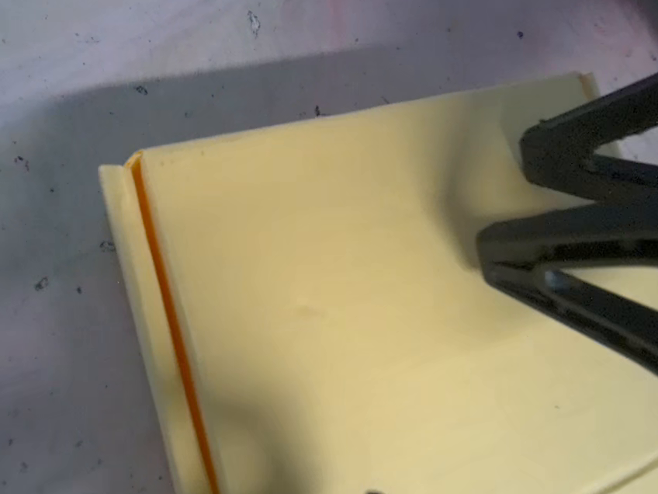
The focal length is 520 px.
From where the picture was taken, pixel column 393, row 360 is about 5.0 inches away.
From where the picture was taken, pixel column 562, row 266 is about 4.7 inches away.
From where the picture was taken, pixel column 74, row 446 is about 5.4 inches away.
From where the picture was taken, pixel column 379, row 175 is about 5.3 inches away.
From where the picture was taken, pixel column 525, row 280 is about 5.1 inches away.
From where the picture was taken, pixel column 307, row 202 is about 4.9 inches away.
